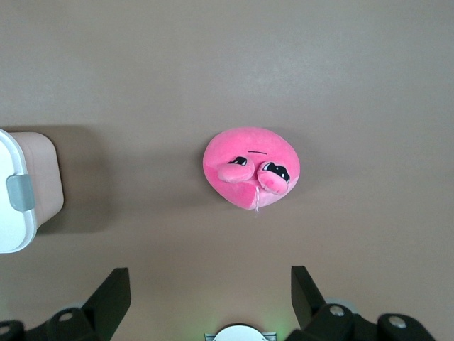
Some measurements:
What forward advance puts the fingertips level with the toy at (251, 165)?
28.7 cm

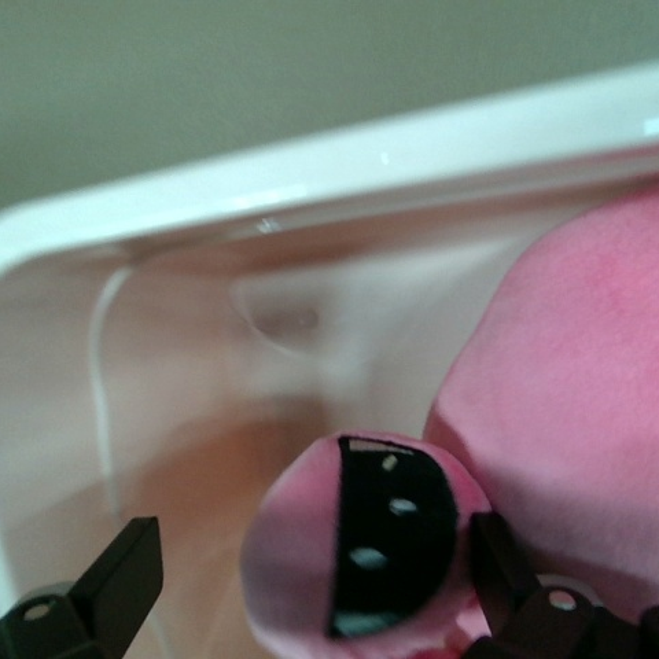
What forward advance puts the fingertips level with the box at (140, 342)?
5.0 cm

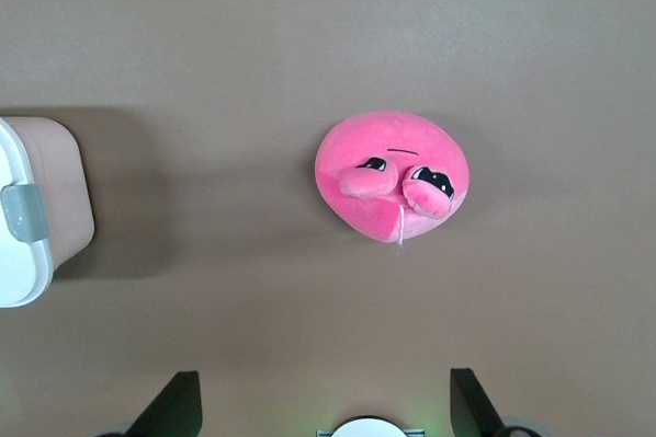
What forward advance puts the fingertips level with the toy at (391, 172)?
26.8 cm

